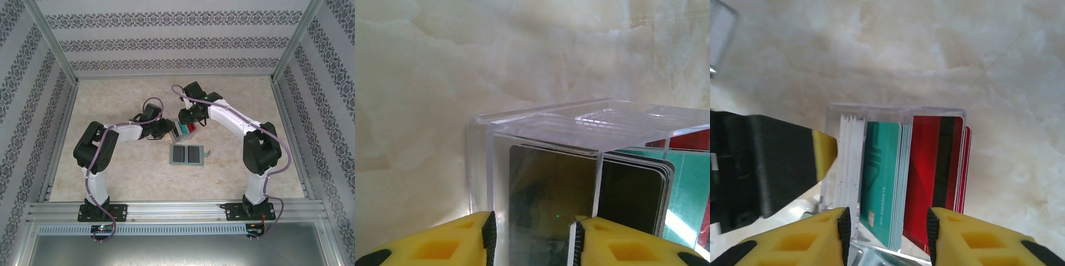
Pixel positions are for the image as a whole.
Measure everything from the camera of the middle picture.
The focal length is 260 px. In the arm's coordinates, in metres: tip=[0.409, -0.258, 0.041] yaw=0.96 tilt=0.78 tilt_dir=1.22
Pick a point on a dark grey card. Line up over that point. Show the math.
Dark grey card: at (542, 194)
Spot straight below the gripper: (509, 209)
Gap right in the picture ≈ 0.008 m
Gap up in the picture ≈ 0.008 m
Picture right, in the arm's axes = (cos(yaw), sin(yaw)) = (cos(0.96), sin(0.96)) = (0.574, 0.819)
Picture up, in the arm's axes = (-sin(yaw), cos(yaw)) = (-0.819, 0.574)
Move = gap right × picture right + gap up × picture up = 0.008 × (0.574, 0.819) + 0.008 × (-0.819, 0.574) = (-0.002, 0.011) m
New position = tip + move = (0.409, -0.258) + (-0.002, 0.011) = (0.407, -0.247) m
Distance to move = √((-0.002)² + 0.011²) = 0.011 m
Lined up before moving (within 0.02 m)? 0.011 < 0.02, so yes
